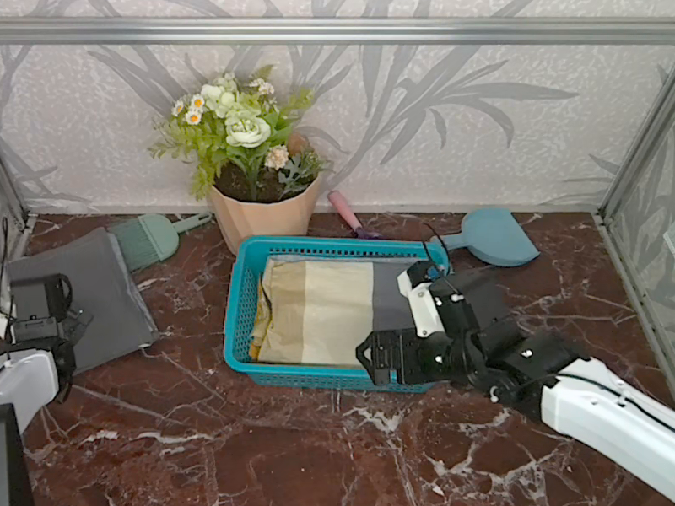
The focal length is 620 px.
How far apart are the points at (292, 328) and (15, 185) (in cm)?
64.1
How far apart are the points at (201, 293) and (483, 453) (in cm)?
53.5
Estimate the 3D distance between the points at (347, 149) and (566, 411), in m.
0.726
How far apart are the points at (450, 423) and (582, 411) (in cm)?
43.3
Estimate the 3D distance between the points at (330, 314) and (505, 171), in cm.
49.7
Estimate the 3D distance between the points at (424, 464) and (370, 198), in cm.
55.6
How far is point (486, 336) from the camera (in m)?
0.636
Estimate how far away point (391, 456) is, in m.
0.917
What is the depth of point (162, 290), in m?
1.114
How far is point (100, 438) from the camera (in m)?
0.937
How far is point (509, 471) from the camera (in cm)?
90.5
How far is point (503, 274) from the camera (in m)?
1.146
